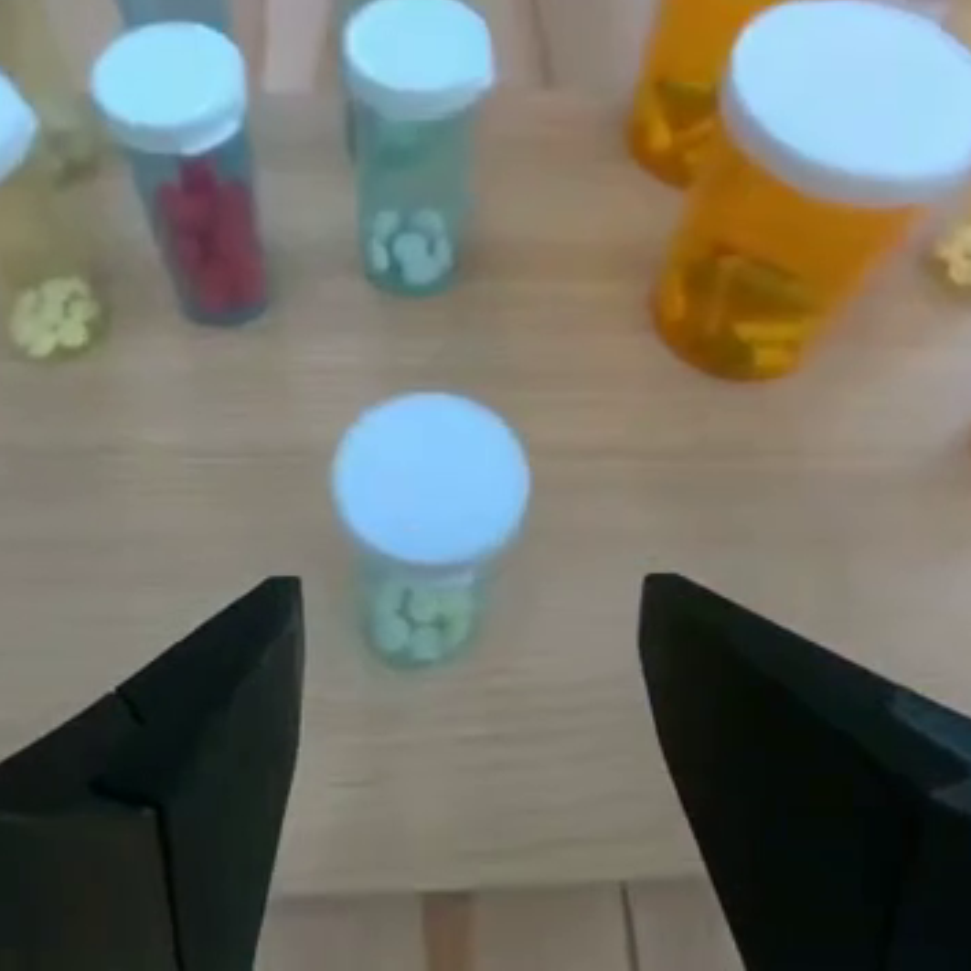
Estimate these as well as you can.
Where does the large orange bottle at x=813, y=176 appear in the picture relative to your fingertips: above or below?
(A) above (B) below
A
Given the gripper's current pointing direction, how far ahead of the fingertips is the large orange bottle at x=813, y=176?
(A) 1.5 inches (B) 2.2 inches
B
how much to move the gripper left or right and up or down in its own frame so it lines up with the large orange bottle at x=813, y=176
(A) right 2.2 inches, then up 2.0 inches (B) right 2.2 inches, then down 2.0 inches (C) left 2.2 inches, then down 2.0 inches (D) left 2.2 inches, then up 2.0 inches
A
